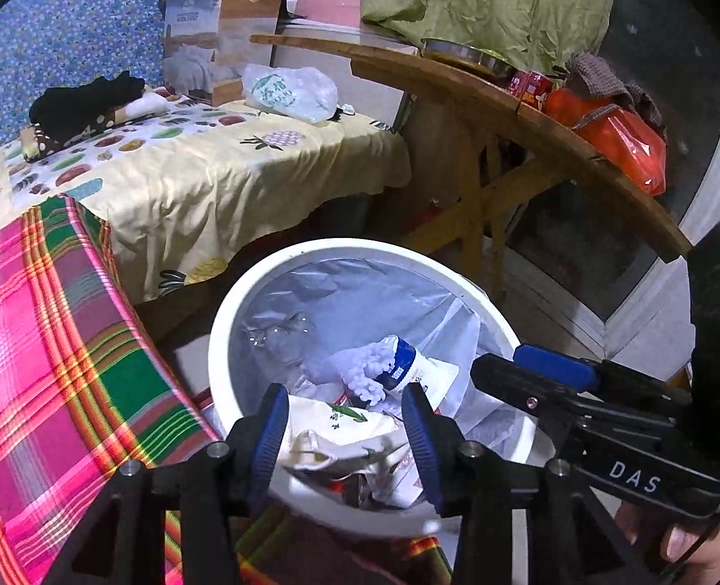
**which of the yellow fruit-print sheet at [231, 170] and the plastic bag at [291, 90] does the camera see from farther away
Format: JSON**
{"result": "plastic bag"}

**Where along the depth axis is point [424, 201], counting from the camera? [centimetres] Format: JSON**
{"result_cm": 104.5}

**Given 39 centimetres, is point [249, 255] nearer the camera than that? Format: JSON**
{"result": false}

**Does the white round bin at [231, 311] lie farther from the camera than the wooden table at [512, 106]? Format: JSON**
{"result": false}

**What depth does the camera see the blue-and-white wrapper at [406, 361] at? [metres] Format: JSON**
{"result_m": 0.247}

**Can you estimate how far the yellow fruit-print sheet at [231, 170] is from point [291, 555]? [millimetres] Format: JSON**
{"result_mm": 584}

